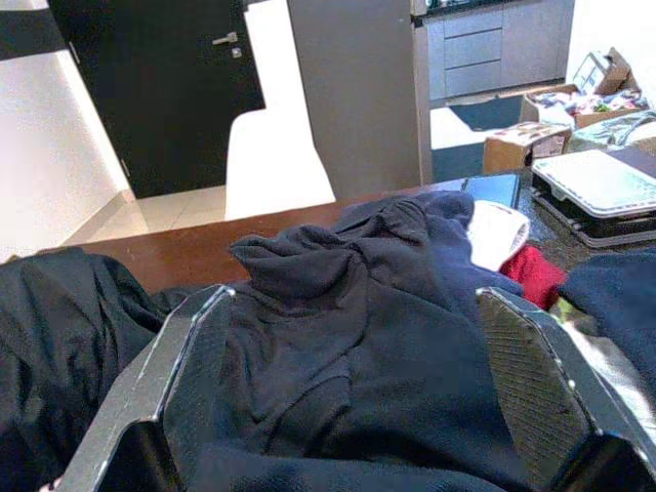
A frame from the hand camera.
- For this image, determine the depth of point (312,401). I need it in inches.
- 8.4 in
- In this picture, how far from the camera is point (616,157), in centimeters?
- 70.6 cm
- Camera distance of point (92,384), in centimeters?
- 25.8 cm
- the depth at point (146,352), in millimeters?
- 80 mm
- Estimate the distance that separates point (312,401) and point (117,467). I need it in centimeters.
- 15.7 cm
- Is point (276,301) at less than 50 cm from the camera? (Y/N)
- Y
